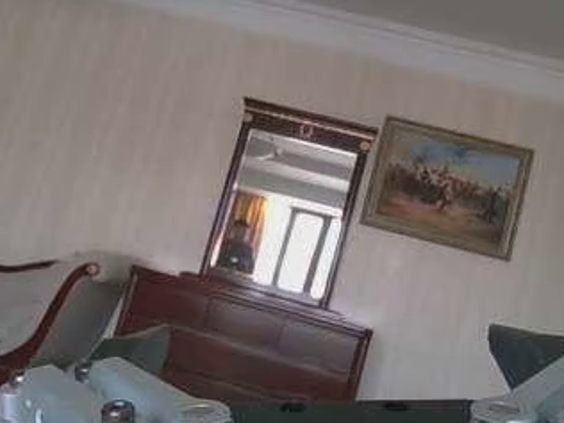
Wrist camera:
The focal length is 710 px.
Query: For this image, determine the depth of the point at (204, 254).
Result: 3728mm
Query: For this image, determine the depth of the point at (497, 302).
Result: 3577mm
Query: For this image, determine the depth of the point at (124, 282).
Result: 3319mm
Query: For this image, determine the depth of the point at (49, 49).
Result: 3939mm
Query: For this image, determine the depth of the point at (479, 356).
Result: 3543mm
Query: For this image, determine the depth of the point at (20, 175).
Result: 3866mm
